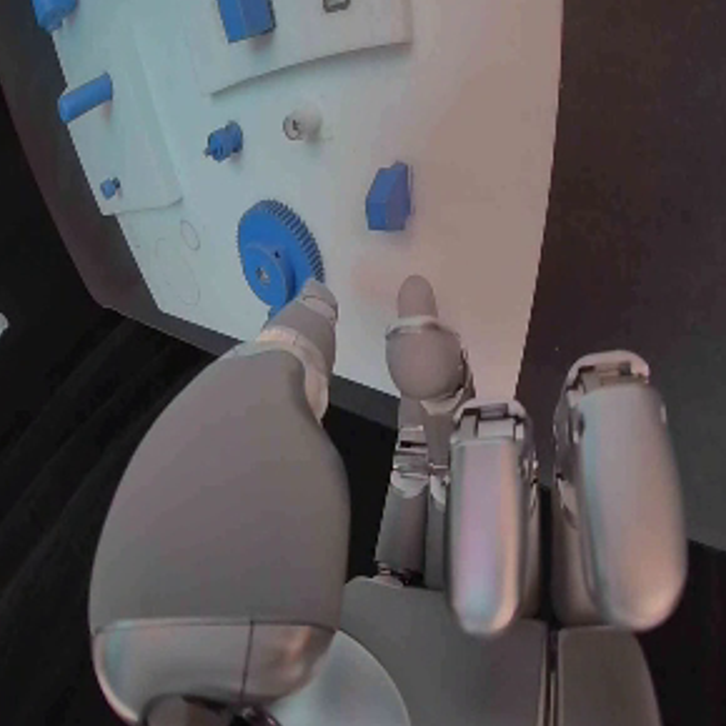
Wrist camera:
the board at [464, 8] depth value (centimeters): 9
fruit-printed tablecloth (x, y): Not in the image.
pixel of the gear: [276, 251]
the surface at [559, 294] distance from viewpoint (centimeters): 14
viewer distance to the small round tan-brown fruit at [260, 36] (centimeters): Not in view.
